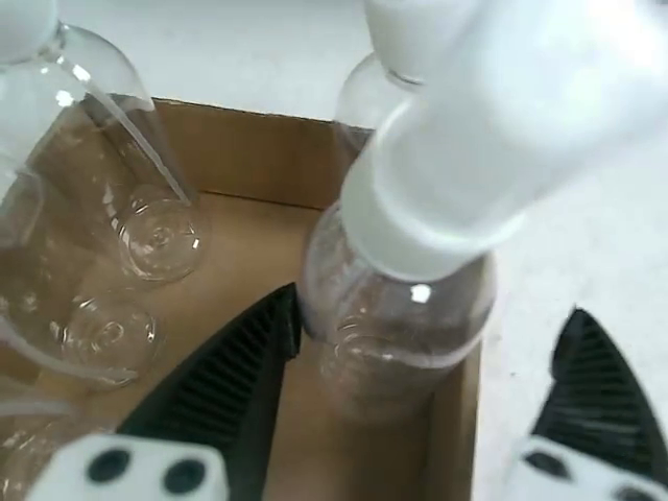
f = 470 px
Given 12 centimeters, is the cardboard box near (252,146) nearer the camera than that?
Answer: no
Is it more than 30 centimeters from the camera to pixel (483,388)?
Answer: no
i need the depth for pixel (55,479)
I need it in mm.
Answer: 69 millimeters
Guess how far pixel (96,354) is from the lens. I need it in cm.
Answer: 18.0 centimeters
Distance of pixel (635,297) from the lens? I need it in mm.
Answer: 191 millimeters
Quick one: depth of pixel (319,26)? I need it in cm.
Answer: 28.6 centimeters
